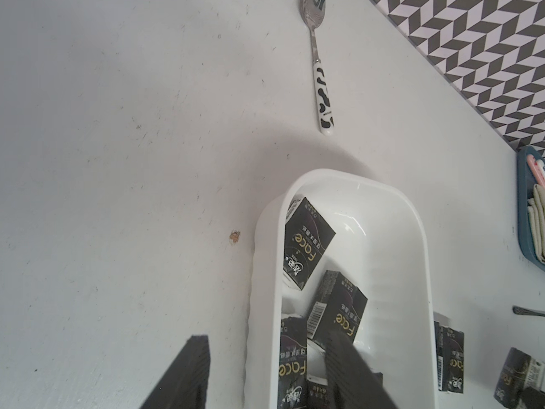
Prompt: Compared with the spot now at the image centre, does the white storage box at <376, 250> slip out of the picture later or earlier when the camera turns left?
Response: earlier

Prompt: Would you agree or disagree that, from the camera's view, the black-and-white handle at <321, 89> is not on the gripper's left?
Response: agree

